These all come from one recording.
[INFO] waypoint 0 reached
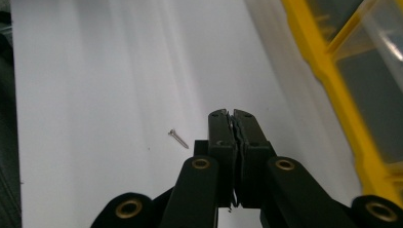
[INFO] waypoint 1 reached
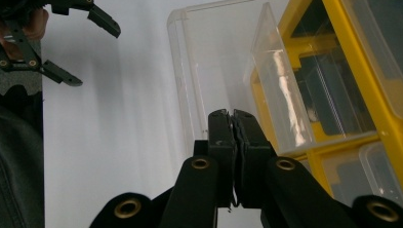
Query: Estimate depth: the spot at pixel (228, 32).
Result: 7.6 in
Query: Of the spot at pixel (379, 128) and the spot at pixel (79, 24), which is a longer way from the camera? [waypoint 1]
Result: the spot at pixel (79, 24)
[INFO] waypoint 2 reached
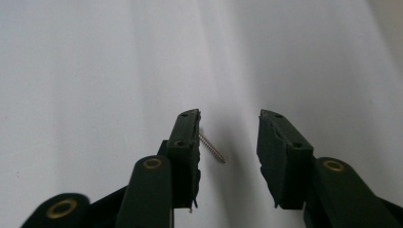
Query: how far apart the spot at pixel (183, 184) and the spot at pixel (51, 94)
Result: 4.8 in
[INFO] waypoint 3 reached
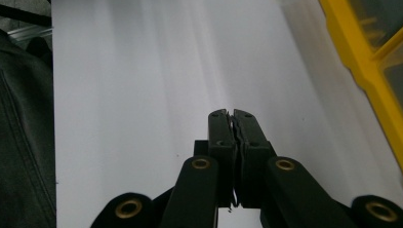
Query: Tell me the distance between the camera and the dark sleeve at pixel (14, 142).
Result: 10.3 in
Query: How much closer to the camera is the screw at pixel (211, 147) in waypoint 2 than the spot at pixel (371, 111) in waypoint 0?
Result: 2.1 in
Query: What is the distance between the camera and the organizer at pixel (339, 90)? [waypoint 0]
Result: 8.0 in
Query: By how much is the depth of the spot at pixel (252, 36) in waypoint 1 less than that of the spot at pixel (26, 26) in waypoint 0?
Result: 3.2 in
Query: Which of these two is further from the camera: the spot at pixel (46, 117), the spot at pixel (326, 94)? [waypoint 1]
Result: the spot at pixel (46, 117)
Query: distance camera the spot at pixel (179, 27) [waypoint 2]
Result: 5.8 in
